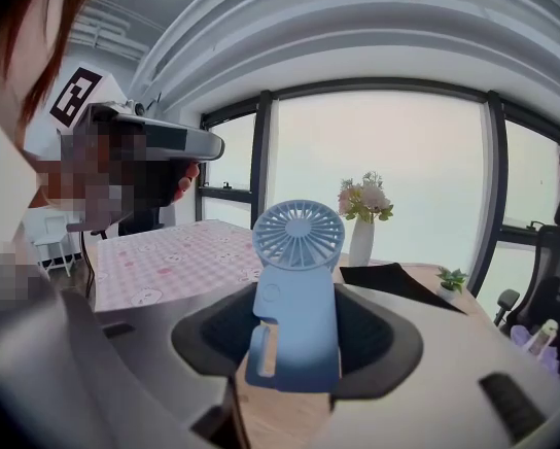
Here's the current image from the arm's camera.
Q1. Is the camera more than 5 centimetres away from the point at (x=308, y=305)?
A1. yes

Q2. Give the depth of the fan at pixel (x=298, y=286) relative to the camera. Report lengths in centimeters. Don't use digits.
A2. nine centimetres

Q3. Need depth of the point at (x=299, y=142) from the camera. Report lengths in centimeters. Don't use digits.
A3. one hundred eight centimetres

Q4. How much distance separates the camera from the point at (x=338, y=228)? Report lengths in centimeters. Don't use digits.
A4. eleven centimetres

